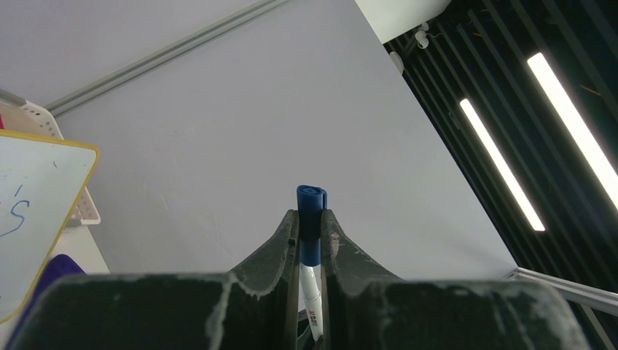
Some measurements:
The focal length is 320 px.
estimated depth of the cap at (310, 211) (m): 0.134
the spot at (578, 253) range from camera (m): 2.118
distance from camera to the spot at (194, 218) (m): 0.841
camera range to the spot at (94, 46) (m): 0.742
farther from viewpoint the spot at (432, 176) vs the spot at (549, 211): spot at (549, 211)
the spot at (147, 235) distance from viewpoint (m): 0.830
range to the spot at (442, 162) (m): 0.874
